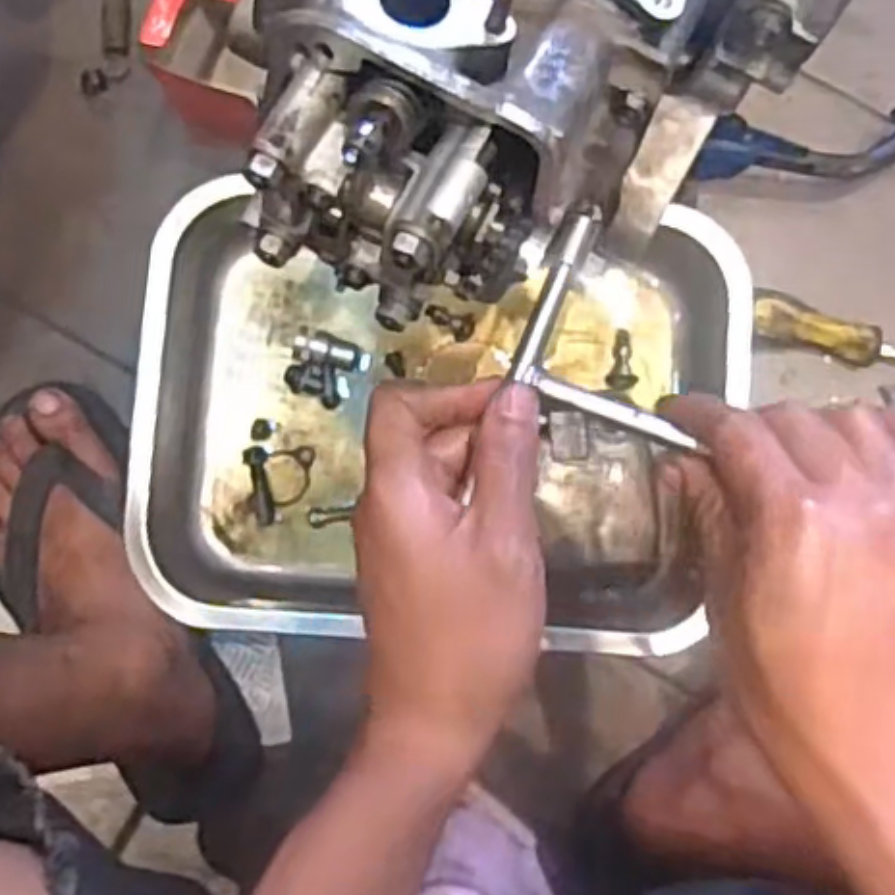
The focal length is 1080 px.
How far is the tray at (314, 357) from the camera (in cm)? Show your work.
Edges: (131, 405), (748, 405)
True size ≈ 36.5 cm
Apparent size = 748 - 131 = 617 px
Depth = focal length * true size / apparent size = 1080 * 36.5 / 617 = 63.9 cm
